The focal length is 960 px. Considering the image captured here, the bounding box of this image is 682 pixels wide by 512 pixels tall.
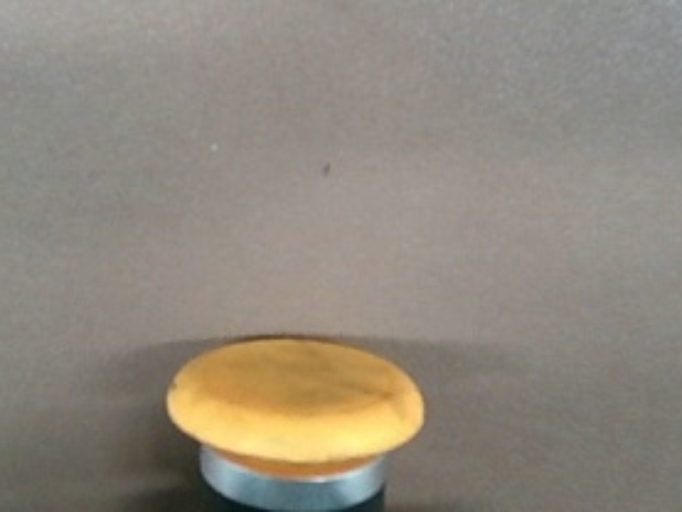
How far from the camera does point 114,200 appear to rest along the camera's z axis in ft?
0.507

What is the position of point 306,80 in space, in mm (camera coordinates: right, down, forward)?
(-6, -28, 151)

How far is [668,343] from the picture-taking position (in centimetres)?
16.5

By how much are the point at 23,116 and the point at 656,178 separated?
10.3 centimetres

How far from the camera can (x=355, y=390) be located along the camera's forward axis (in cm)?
13.7

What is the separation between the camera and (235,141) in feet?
0.502

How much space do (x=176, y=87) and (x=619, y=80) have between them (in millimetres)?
70

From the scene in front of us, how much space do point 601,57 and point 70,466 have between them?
0.370 feet

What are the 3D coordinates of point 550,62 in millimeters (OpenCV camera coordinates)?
(33, -30, 152)

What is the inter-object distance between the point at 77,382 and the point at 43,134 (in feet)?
0.140

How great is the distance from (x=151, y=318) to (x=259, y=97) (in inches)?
1.62

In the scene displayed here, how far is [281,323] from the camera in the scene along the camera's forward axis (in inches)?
6.34

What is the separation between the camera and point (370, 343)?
162 mm

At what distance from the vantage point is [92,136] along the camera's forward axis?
0.152 meters

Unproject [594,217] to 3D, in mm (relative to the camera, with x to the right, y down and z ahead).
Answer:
(42, -6, 159)

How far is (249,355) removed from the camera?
0.149m

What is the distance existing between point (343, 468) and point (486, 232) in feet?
0.161

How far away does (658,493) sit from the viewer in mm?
172
